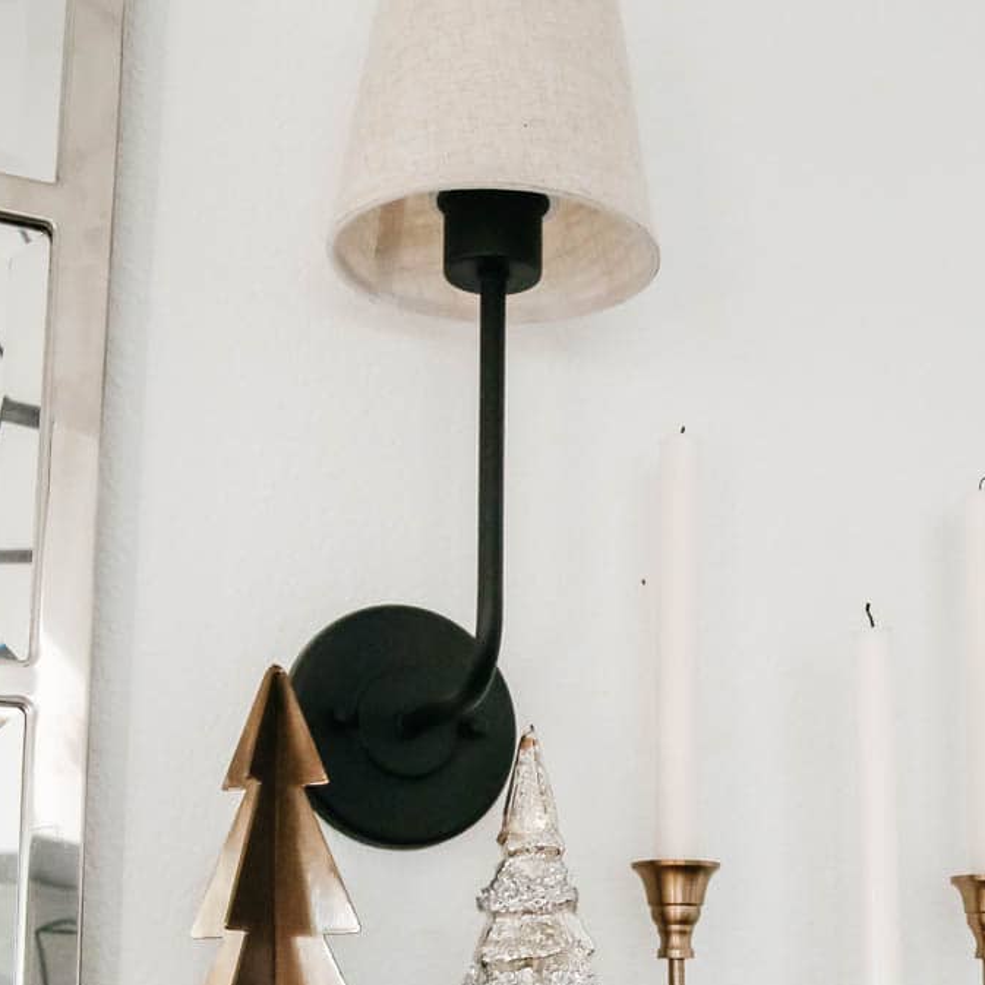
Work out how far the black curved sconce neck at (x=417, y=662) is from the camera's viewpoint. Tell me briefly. I'd estimate 1.35 metres.
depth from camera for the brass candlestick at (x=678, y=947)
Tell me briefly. The brass candlestick at (x=678, y=947) sits about 1.35 metres away.
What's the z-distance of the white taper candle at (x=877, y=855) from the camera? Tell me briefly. It's roughly 1.37 metres from the lens.
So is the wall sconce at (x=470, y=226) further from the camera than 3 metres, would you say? no
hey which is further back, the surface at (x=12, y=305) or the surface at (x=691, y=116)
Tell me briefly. The surface at (x=691, y=116) sits farther back.
